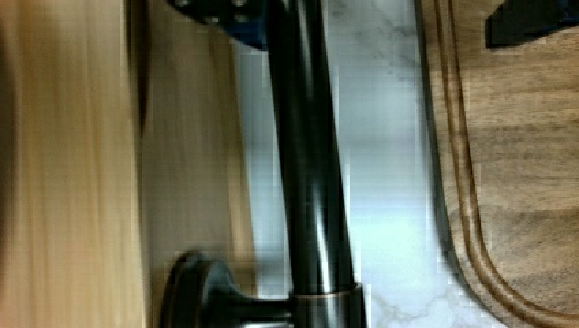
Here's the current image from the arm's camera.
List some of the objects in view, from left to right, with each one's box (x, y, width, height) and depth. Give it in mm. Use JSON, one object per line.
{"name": "light wooden panel", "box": [0, 0, 146, 328], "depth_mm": 104}
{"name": "light wooden panel", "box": [142, 0, 112, 323], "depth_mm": 164}
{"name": "black metal faucet", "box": [161, 0, 205, 328], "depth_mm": 132}
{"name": "wooden cutting board", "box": [418, 0, 161, 327], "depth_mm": 207}

